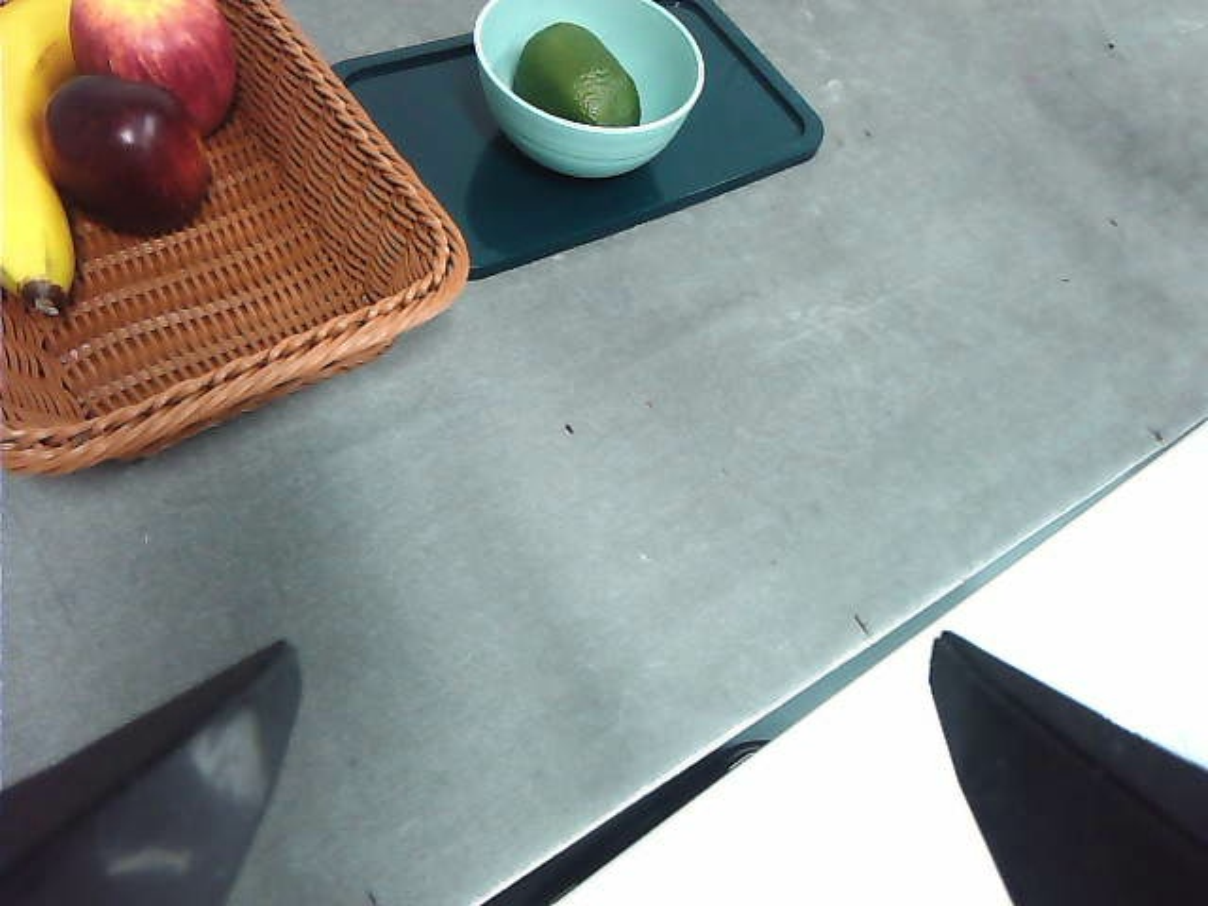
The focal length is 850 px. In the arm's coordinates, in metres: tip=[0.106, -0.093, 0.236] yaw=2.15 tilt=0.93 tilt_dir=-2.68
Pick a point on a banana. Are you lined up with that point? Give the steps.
Banana: at (25, 170)
Going straight down, the gripper lands at: (528, 864)
Offset right in the picture ≈ -0.226 m
Offset up in the picture ≈ 0.253 m
Picture right, in the arm's axes = (cos(yaw), sin(yaw)) = (cos(2.15), sin(2.15)) = (-0.547, 0.837)
Picture up, in the arm's axes = (-sin(yaw), cos(yaw)) = (-0.837, -0.547)
Move = offset right × picture right + offset up × picture up = -0.226 × (-0.547, 0.837) + 0.253 × (-0.837, -0.547) = (-0.088, -0.328) m
New position = tip + move = (0.106, -0.093) + (-0.088, -0.328) = (0.018, -0.421) m
Distance to move = √((-0.088)² + (-0.328)²) = 0.340 m
Lined up (within 0.02 m)? 0.340 ≥ 0.02, so no
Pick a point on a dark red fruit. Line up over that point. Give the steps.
Dark red fruit: at (123, 148)
Going straight down, the gripper lands at: (528, 864)
Offset right in the picture ≈ -0.184 m
Offset up in the picture ≈ 0.258 m
Picture right, in the arm's axes = (cos(yaw), sin(yaw)) = (cos(2.15), sin(2.15)) = (-0.547, 0.837)
Picture up, in the arm's axes = (-sin(yaw), cos(yaw)) = (-0.837, -0.547)
Move = offset right × picture right + offset up × picture up = -0.184 × (-0.547, 0.837) + 0.258 × (-0.837, -0.547) = (-0.115, -0.295) m
New position = tip + move = (0.106, -0.093) + (-0.115, -0.295) = (-0.009, -0.388) m
Distance to move = √((-0.115)² + (-0.295)²) = 0.317 m
Lined up before the move (within 0.02 m)? 0.317 ≥ 0.02, so no
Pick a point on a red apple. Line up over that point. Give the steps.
Red apple: at (159, 46)
Going straight down, the gripper lands at: (528, 864)
Offset right in the picture ≈ -0.183 m
Offset up in the picture ≈ 0.316 m
Picture right, in the arm's axes = (cos(yaw), sin(yaw)) = (cos(2.15), sin(2.15)) = (-0.547, 0.837)
Picture up, in the arm's axes = (-sin(yaw), cos(yaw)) = (-0.837, -0.547)
Move = offset right × picture right + offset up × picture up = -0.183 × (-0.547, 0.837) + 0.316 × (-0.837, -0.547) = (-0.164, -0.326) m
New position = tip + move = (0.106, -0.093) + (-0.164, -0.326) = (-0.058, -0.419) m
Distance to move = √((-0.164)² + (-0.326)²) = 0.365 m
Lined up before the move (within 0.02 m)? 0.365 ≥ 0.02, so no
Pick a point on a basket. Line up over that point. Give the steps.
Basket: at (285, 285)
Going straight down, the gripper lands at: (528, 864)
Offset right in the picture ≈ -0.126 m
Offset up in the picture ≈ 0.241 m
Picture right, in the arm's axes = (cos(yaw), sin(yaw)) = (cos(2.15), sin(2.15)) = (-0.547, 0.837)
Picture up, in the arm's axes = (-sin(yaw), cos(yaw)) = (-0.837, -0.547)
Move = offset right × picture right + offset up × picture up = -0.126 × (-0.547, 0.837) + 0.241 × (-0.837, -0.547) = (-0.133, -0.237) m
New position = tip + move = (0.106, -0.093) + (-0.133, -0.237) = (-0.027, -0.330) m
Distance to move = √((-0.133)² + (-0.237)²) = 0.272 m
Lined up before the move (within 0.02 m)? 0.272 ≥ 0.02, so no
